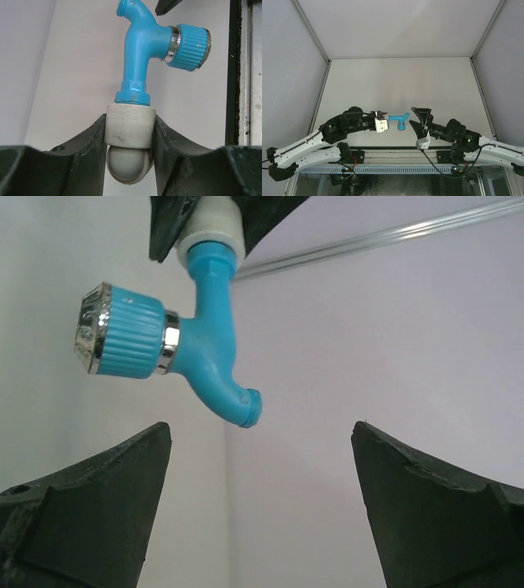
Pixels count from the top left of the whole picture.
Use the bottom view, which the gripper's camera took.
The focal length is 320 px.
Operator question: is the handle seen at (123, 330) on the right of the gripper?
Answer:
no
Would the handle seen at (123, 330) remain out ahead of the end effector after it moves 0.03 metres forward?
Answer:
no
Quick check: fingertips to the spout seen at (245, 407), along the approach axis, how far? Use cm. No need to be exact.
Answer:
1 centimetre
